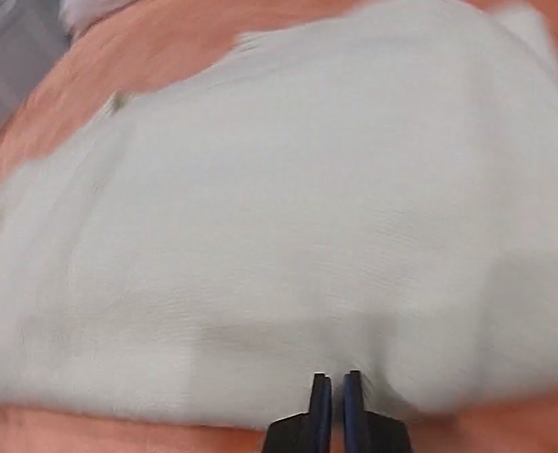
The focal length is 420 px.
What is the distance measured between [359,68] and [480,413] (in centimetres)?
15.0

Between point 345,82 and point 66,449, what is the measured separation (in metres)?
0.22

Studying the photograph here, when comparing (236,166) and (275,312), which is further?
(236,166)

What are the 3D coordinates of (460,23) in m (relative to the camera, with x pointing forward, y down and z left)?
(0.177, -0.104, -0.084)

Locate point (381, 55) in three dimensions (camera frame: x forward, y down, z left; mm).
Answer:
(180, -80, -45)

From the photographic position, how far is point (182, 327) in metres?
0.14

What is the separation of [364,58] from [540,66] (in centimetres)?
8.0

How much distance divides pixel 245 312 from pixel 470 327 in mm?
70

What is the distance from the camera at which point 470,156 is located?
0.12 meters

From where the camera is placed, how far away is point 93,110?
0.47 metres

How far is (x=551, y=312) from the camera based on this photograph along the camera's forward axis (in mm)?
93

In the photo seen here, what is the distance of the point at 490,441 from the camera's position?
0.330 feet

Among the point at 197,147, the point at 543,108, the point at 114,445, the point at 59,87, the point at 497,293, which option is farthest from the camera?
the point at 59,87

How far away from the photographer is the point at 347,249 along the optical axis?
12.7 cm

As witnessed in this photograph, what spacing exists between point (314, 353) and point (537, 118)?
0.11 metres

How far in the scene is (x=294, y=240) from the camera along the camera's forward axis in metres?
0.14

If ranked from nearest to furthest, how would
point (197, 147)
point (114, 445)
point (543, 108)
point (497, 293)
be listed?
point (497, 293) < point (543, 108) < point (114, 445) < point (197, 147)

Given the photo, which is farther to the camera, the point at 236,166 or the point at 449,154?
the point at 236,166

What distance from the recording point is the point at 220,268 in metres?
0.15

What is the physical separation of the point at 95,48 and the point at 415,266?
2.941 feet

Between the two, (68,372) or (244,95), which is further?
(244,95)

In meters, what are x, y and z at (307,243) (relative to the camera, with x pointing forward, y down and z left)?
(0.135, 0.005, -0.009)

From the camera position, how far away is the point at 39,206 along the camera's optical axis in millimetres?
263
